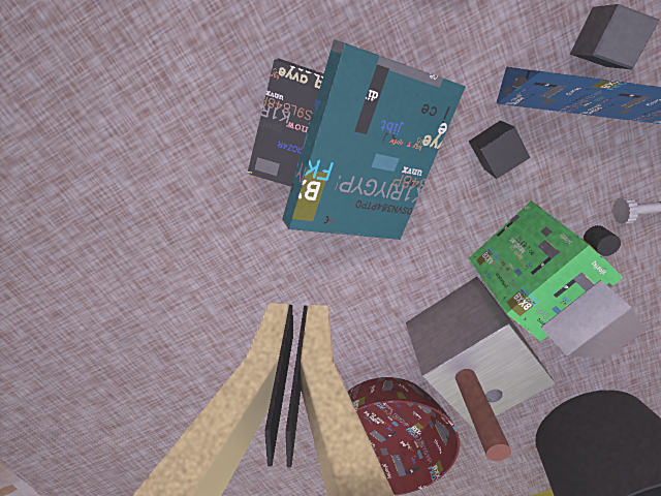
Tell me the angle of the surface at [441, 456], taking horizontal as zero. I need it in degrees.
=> 74°
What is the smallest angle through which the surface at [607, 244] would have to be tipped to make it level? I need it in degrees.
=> 0°
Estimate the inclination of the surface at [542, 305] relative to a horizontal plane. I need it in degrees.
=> 0°
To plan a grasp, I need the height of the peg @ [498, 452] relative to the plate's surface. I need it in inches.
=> 2.4 inches
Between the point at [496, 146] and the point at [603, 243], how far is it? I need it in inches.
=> 4.6 inches
